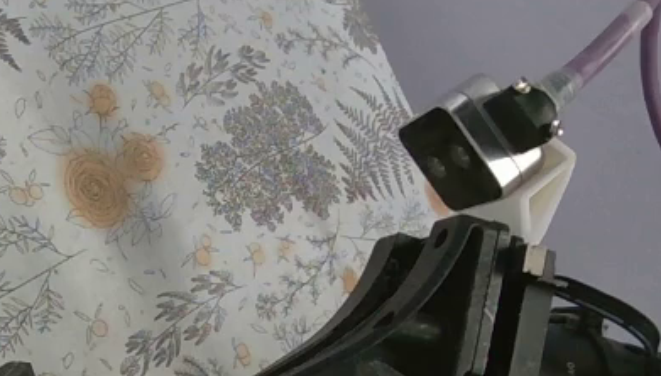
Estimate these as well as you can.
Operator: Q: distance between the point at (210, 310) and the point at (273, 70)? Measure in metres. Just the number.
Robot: 0.207
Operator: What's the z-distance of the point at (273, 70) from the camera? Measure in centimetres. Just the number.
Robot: 54.7
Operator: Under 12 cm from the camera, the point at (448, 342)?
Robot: Nope.
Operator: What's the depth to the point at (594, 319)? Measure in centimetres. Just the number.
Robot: 27.1
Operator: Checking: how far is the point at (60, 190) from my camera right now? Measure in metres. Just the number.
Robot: 0.363
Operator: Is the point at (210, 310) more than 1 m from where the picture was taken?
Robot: Nope.
